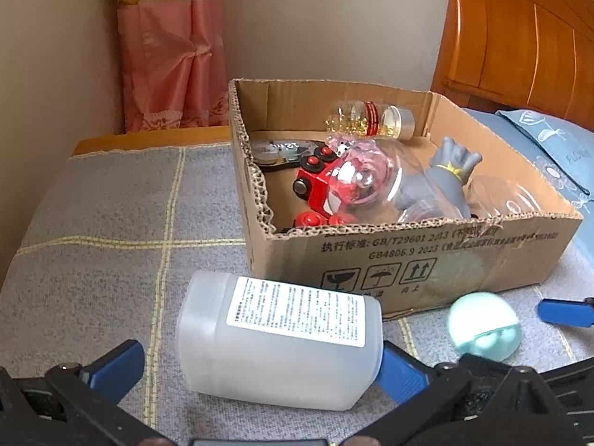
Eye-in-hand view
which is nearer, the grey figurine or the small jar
grey figurine
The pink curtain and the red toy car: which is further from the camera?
pink curtain
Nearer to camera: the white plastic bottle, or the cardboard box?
white plastic bottle
